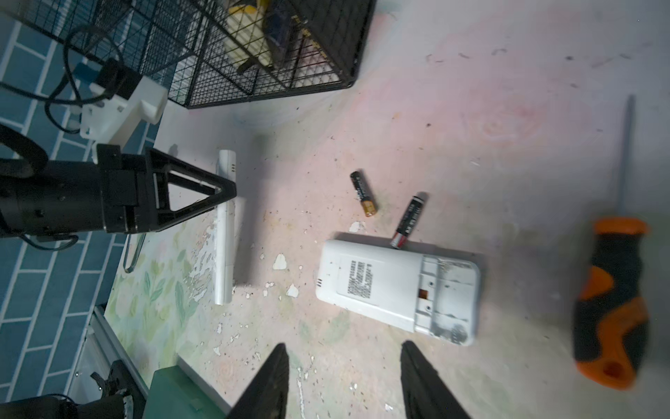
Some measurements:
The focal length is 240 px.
Question: Would getting the gold-tipped battery at pixel column 363, row 194 to the orange-handled screwdriver at pixel column 612, row 301 involve moving it closer to the camera or farther from the camera?
Answer: Closer.

Question: In the camera view, which way is the orange-handled screwdriver at pixel column 612, row 301 from the gold-tipped battery at pixel column 363, row 194: left or right?
Answer: Right.

Question: To place the orange-handled screwdriver at pixel column 612, row 301 at the gold-tipped battery at pixel column 363, row 194, would a person move it down or up in the picture?
Answer: Up.

Question: Versus the red-tipped battery at pixel column 408, row 219, is the orange-handled screwdriver at pixel column 612, row 301 further right or further left in the image?
Answer: Right.

Question: Determine whether the gripper fingers lie to the left or right of the squat remote at pixel column 370, row 279 in image coordinates.
Answer: Left.

Question: Depth from the camera, the squat remote at pixel column 370, row 279 as reference: is the orange-handled screwdriver at pixel column 612, row 301 closer or farther?
Answer: Closer.

